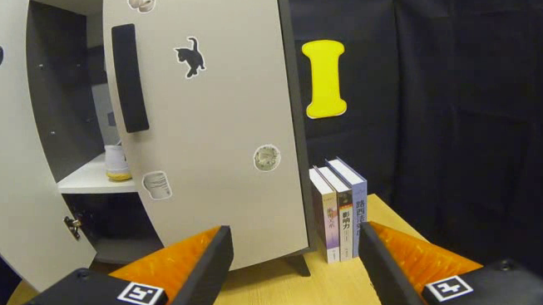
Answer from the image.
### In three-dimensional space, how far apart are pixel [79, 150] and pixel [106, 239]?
~25.4 cm

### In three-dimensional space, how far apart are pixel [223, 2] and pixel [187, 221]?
~39.7 cm

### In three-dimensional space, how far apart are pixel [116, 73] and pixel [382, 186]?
~110.9 cm

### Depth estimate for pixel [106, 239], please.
~53.4 cm

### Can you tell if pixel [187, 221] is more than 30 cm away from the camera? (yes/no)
yes

